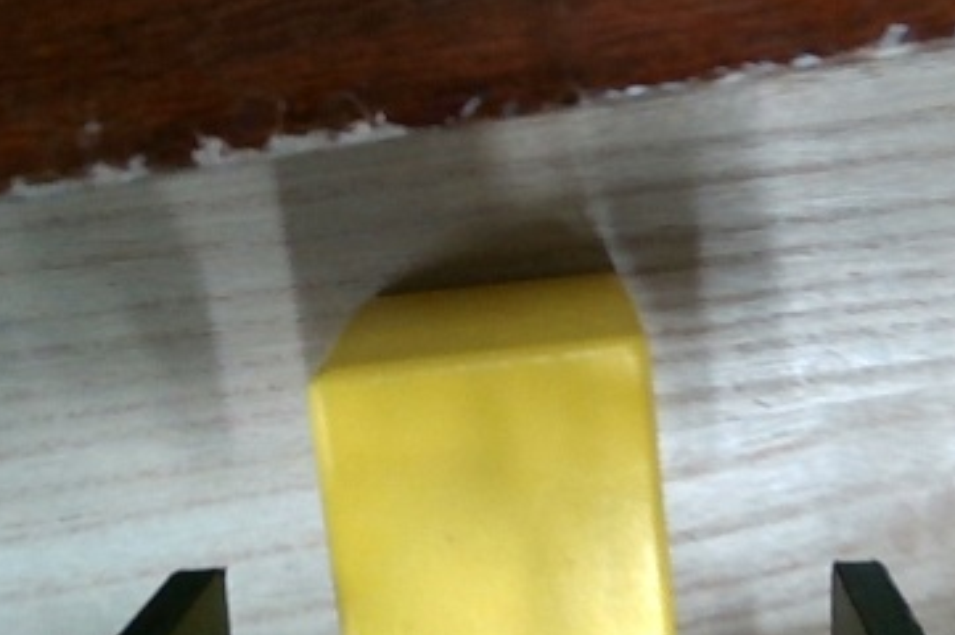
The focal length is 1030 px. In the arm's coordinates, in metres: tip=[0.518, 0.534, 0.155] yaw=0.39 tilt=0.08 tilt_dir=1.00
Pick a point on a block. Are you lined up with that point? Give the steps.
Block: at (496, 480)
Spot straight below the gripper: (531, 583)
Gap right in the image ≈ -0.005 m
Gap up in the image ≈ 0.023 m
Image right, in the arm's axes = (cos(yaw), sin(yaw)) = (cos(0.39), sin(0.39)) = (0.925, 0.380)
Image up, in the arm's axes = (-sin(yaw), cos(yaw)) = (-0.380, 0.925)
Move = gap right × image right + gap up × image up = -0.005 × (0.925, 0.380) + 0.023 × (-0.380, 0.925) = (-0.013, 0.019) m
Target = tip + move = (0.518, 0.534) + (-0.013, 0.019) = (0.505, 0.553) m
Distance to move = √((-0.013)² + 0.019²) = 0.023 m
Lined up (within 0.02 m)? 0.023 ≥ 0.02, so no
